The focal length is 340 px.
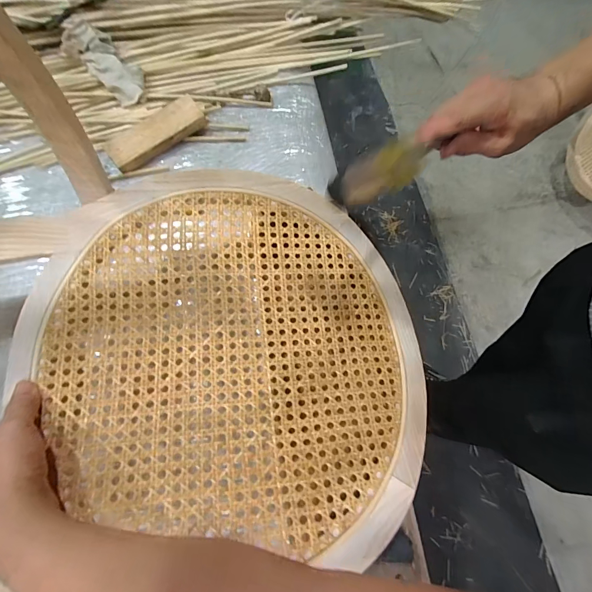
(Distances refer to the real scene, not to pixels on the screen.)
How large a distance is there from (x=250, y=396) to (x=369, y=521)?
0.534 ft

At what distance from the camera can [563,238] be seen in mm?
1340

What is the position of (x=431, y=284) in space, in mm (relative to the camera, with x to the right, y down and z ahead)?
(513, -44, 1296)

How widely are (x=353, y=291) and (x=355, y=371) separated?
9.8 centimetres

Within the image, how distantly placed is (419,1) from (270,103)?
0.363 m

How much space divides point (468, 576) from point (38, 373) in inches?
48.57

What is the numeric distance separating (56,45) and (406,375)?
83.3 cm

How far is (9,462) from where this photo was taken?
0.865ft

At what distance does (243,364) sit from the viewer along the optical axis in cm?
37.0

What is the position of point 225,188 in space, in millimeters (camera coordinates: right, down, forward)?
(-85, -129, 408)

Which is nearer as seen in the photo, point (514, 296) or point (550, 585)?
point (550, 585)

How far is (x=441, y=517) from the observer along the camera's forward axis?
3.450 ft

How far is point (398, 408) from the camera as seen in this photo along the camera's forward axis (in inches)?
15.33

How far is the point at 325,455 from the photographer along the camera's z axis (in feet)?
1.135

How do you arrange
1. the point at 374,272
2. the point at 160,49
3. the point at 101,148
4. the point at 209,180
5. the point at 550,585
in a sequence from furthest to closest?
the point at 550,585, the point at 160,49, the point at 101,148, the point at 374,272, the point at 209,180

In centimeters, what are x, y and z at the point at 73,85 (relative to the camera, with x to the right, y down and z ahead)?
(-39.6, -37.4, 60.5)

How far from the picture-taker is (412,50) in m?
1.619

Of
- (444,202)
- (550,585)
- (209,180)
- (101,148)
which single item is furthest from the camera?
(444,202)

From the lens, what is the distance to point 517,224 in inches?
54.56

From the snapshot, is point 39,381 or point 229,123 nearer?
point 39,381

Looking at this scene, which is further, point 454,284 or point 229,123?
point 454,284

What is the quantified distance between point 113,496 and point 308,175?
488mm

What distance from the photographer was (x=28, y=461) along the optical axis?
274mm
